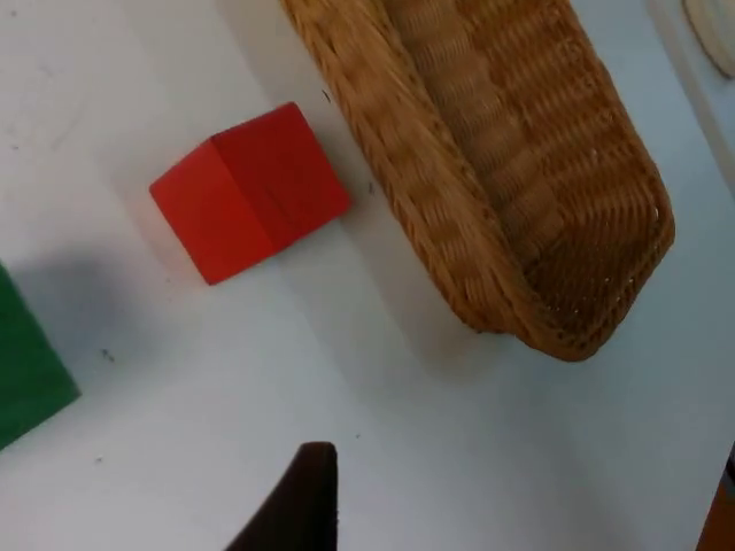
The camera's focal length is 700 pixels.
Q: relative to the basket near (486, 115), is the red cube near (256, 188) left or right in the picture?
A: Left.
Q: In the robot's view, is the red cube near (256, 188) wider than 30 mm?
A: Yes.
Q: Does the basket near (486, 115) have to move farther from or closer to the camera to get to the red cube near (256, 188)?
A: Closer.
